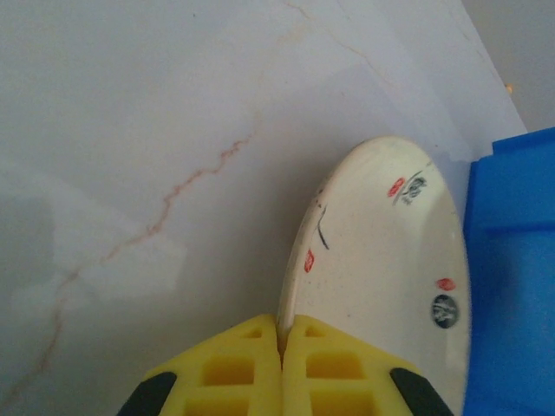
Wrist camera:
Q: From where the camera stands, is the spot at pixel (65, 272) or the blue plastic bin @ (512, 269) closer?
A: The spot at pixel (65, 272).
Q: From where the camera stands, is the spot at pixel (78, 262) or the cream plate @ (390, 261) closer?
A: The spot at pixel (78, 262).
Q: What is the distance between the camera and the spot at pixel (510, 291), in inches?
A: 7.2 in.
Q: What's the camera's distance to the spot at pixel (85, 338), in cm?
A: 7.9 cm.
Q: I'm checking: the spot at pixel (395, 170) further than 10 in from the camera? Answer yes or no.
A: No.
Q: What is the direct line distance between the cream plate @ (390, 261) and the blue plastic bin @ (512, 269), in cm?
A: 8.4 cm.
